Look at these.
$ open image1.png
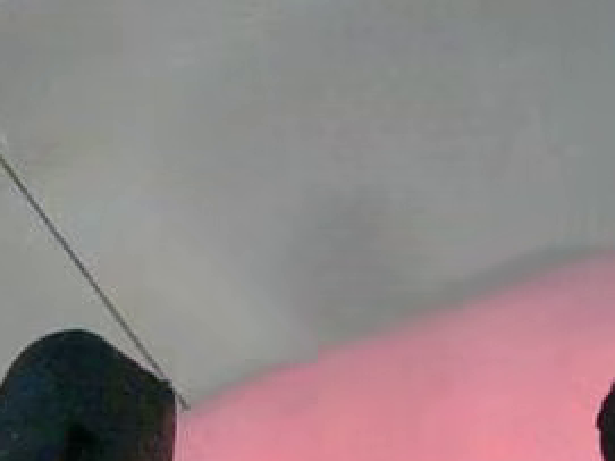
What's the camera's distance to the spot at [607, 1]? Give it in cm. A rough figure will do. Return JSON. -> {"answer_cm": 83}
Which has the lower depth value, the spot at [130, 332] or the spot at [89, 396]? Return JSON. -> {"answer": "spot at [89, 396]"}
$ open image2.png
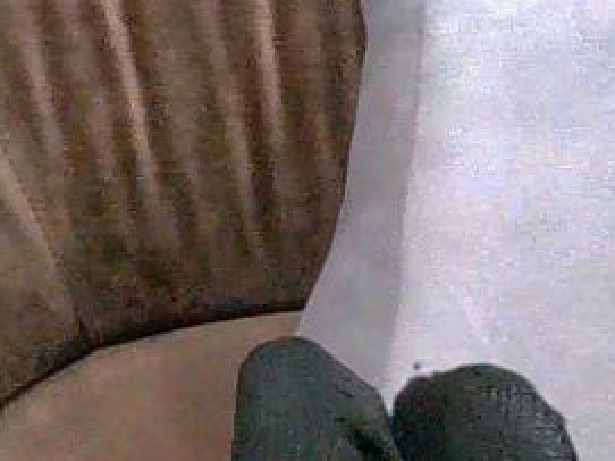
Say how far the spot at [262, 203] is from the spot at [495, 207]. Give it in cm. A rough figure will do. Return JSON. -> {"answer_cm": 35}
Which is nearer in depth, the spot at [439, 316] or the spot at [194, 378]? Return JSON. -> {"answer": "spot at [439, 316]"}
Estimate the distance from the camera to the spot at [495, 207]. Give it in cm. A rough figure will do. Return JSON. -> {"answer_cm": 33}
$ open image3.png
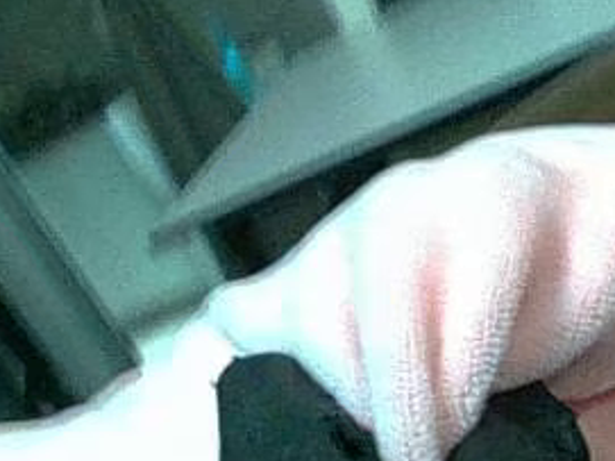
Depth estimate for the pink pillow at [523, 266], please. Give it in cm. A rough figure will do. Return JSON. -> {"answer_cm": 8}
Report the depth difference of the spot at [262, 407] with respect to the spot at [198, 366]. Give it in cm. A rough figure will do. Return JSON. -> {"answer_cm": -4}
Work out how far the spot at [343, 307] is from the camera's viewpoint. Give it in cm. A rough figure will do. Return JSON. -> {"answer_cm": 8}
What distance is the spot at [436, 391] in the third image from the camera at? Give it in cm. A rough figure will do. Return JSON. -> {"answer_cm": 8}
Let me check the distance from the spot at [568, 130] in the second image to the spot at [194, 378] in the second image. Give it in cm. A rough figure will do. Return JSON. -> {"answer_cm": 41}
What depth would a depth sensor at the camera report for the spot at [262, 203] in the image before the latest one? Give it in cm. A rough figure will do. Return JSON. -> {"answer_cm": 66}
